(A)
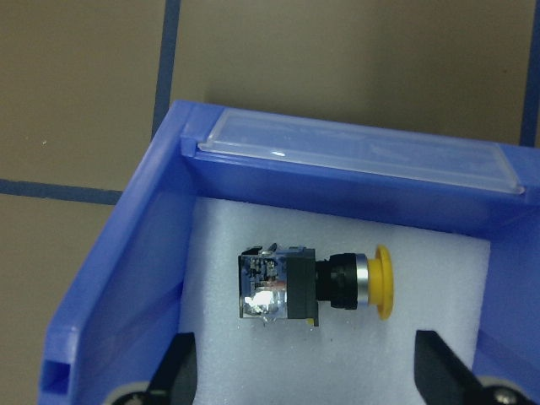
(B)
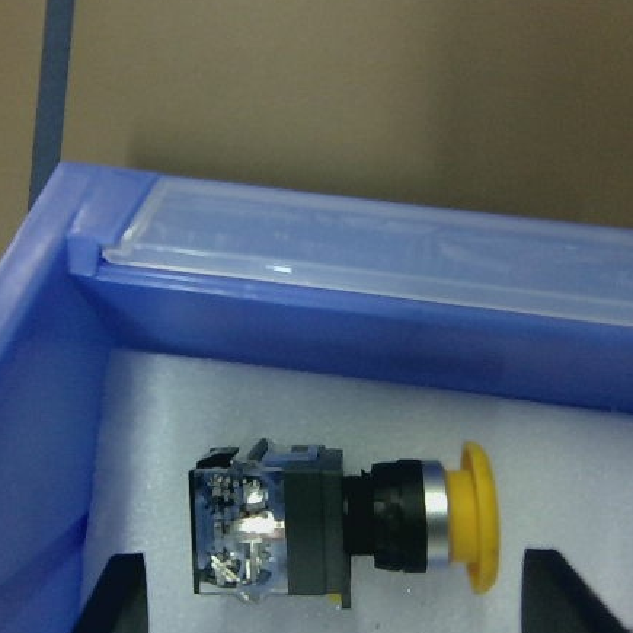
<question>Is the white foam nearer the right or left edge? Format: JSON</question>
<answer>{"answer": "right"}</answer>
